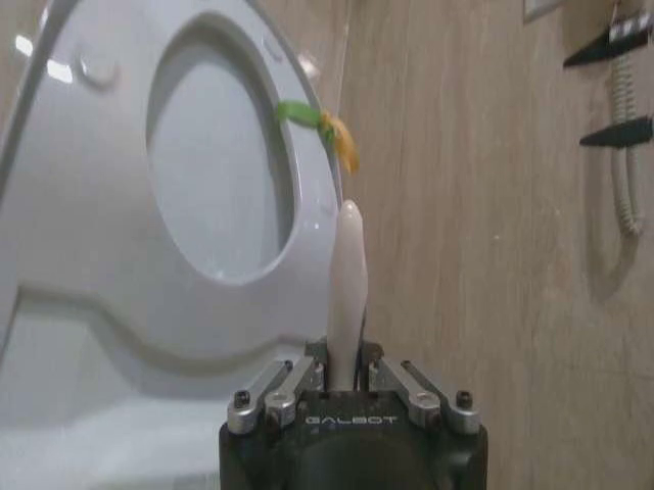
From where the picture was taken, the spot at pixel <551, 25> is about 64.6 centimeters away.
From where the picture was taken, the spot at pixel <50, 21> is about 30.4 centimeters away.
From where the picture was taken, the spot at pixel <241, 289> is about 40.1 centimeters away.
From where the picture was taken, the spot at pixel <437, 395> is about 13.4 centimeters away.
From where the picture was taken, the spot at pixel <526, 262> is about 58.5 centimeters away.
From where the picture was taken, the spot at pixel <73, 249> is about 29.5 centimeters away.
